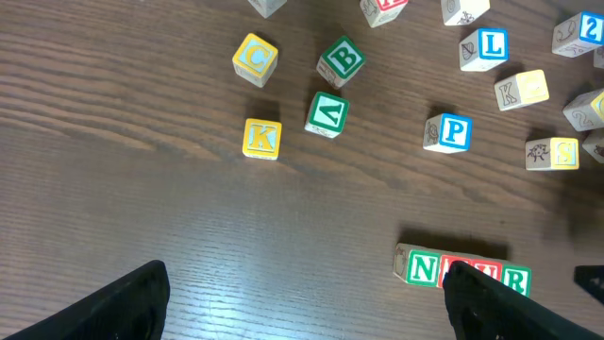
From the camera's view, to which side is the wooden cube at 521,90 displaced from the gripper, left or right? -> right
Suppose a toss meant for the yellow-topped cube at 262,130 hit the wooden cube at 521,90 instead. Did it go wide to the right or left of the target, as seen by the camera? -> right
